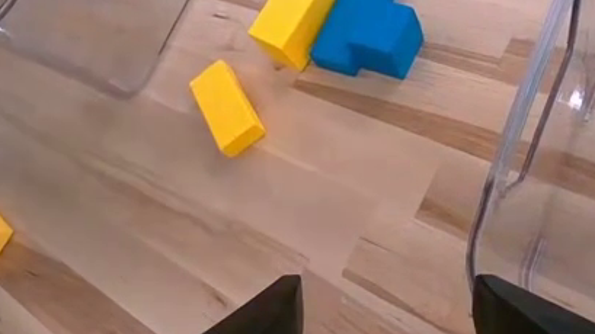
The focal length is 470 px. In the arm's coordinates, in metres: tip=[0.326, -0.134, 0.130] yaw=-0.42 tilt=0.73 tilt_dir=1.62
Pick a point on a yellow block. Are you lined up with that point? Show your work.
Yellow block: pixel (293, 15)
Where the gripper would land if it went straight down: (478, 324)
Offset right in the image ≈ -0.090 m
Offset up in the image ≈ 0.180 m
Image right, in the arm's axes = (cos(yaw), sin(yaw)) = (cos(-0.42), sin(-0.42)) = (0.913, -0.408)
Image up, in the arm's axes = (-sin(yaw), cos(yaw)) = (0.408, 0.913)
Move = offset right × image right + offset up × image up = -0.090 × (0.913, -0.408) + 0.180 × (0.408, 0.913) = (-0.009, 0.201) m
Goal = tip + move = (0.326, -0.134) + (-0.009, 0.201) = (0.317, 0.067) m
Distance to move = √((-0.009)² + 0.201²) = 0.201 m
Lined up (within 0.02 m)? 0.201 ≥ 0.02, so no
